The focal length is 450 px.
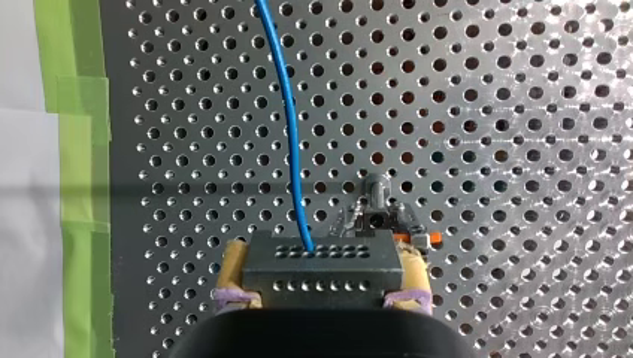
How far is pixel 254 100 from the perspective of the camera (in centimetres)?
30.8

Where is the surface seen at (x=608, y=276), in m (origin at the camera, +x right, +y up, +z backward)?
(0.188, -0.055, -0.292)

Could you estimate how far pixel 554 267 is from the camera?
0.297 meters

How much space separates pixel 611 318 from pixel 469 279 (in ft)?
0.307

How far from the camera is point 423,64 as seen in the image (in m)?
0.290

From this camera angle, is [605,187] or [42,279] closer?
[605,187]

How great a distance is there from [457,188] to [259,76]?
154 mm

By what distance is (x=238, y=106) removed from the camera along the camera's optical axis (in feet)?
1.035

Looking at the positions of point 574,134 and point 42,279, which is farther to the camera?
point 42,279

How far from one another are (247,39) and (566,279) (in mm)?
265

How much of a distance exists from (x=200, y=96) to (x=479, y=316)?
24.7 cm

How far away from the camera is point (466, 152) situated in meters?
0.296

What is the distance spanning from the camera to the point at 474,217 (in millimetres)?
298

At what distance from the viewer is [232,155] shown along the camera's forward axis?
0.315 meters

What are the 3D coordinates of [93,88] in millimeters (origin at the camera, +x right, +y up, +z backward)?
(-157, 72, -315)

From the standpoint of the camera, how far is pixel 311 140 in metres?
0.306
